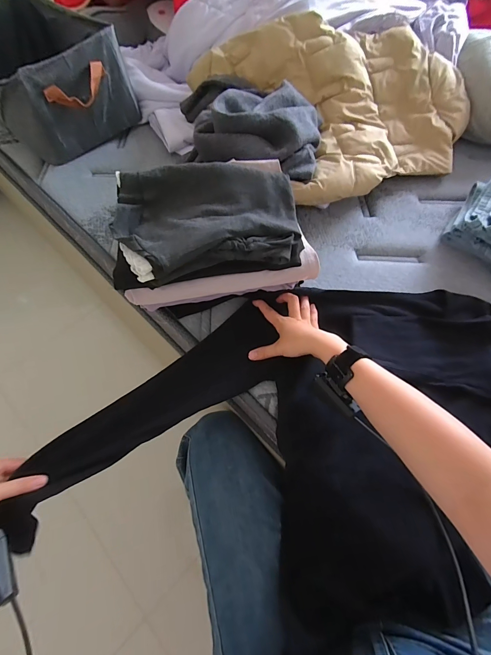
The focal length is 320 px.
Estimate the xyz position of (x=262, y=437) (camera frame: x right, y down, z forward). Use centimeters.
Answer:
(2.8, 18.0, 52.3)

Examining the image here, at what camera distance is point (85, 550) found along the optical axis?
2.510ft

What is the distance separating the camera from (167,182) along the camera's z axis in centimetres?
48.3

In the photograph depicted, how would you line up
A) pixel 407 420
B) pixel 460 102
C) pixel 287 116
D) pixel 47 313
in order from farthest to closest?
pixel 47 313, pixel 460 102, pixel 287 116, pixel 407 420

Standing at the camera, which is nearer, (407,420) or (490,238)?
(407,420)

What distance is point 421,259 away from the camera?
2.030 feet

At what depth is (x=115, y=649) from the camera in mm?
718

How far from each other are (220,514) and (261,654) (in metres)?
0.16

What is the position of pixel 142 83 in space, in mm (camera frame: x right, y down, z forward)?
(-267, -629, 805)

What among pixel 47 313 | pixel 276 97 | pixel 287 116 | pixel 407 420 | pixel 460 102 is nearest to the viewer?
pixel 407 420

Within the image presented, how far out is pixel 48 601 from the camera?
0.69m

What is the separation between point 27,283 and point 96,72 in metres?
1.31

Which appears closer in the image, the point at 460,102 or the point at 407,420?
the point at 407,420

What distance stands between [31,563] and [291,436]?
0.68m

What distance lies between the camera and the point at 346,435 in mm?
421

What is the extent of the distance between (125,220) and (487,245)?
2.083ft

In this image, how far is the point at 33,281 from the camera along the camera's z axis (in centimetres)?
167.5

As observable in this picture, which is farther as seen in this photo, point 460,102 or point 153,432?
point 460,102

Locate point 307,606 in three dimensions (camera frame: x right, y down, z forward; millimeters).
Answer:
(77, 351, 403)

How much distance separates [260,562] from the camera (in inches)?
17.12

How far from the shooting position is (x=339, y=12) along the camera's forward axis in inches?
29.54

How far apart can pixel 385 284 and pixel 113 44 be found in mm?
788

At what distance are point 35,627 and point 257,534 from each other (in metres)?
0.60
